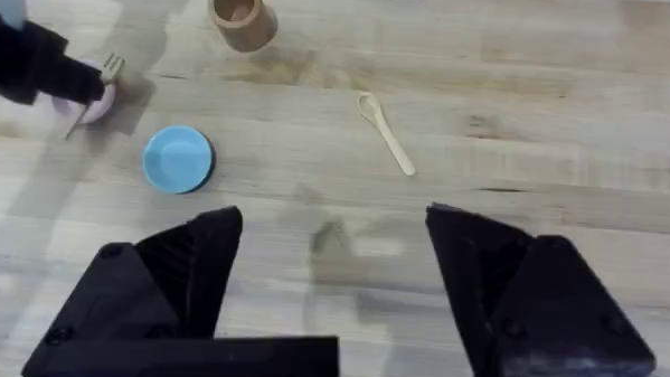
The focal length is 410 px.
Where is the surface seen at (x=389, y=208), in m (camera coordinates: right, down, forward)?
(0.062, 0.023, 0.463)

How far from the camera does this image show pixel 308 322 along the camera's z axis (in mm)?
451

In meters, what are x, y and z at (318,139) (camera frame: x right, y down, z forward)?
(-0.020, -0.057, 0.475)

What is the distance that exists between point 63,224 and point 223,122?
218mm

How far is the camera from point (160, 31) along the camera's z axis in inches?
19.51

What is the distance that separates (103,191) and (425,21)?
430 millimetres

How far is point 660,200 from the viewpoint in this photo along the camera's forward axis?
457 mm

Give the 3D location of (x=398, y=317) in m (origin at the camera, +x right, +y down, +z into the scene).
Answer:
(0.069, 0.141, 0.449)

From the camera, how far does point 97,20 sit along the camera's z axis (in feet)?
1.639

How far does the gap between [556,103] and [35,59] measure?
1.713 feet

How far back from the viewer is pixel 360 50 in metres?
0.486

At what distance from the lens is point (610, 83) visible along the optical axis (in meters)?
0.475

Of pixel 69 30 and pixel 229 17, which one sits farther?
pixel 69 30

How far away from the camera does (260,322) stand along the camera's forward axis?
1.482ft

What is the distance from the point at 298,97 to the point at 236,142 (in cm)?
8.9

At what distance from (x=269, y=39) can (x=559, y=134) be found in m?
0.356

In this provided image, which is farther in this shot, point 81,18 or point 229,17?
point 81,18

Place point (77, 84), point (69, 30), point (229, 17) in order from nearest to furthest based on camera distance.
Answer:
1. point (77, 84)
2. point (229, 17)
3. point (69, 30)

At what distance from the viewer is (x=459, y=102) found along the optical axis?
47.6 cm

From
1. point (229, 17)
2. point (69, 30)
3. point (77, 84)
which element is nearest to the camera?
point (77, 84)

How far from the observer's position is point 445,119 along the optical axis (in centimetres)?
47.4

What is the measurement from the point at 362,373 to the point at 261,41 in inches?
15.40

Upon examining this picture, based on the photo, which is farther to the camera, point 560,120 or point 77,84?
point 560,120
